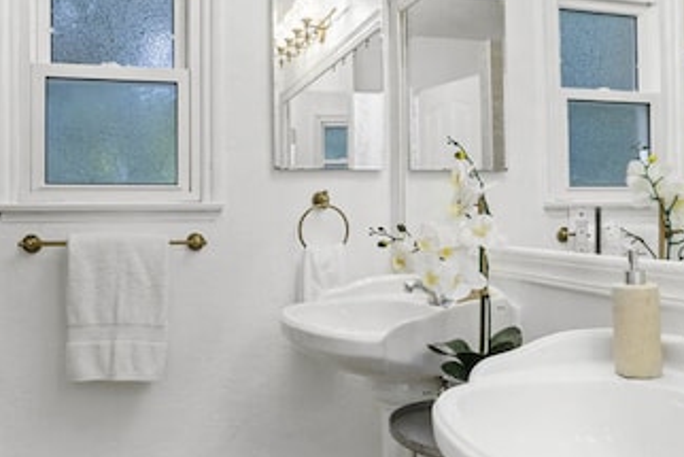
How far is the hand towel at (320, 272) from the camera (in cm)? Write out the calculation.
Edges: (314, 244), (314, 299)
Physical span ~ 18.1 cm
Apparent span = 299 - 244 = 55 px
Focal length ~ 630 px
Distance from the camera = focal length * physical span / apparent span = 630 * 18.1 / 55 = 207.3 cm
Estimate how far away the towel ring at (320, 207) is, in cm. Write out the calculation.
Edges: (327, 190), (301, 246)
Physical span ~ 21.1 cm
Apparent span = sqrt((327 - 301)**2 + (246 - 190)**2) = 62 px
Distance from the camera = focal length * physical span / apparent span = 630 * 21.1 / 62 = 214.4 cm
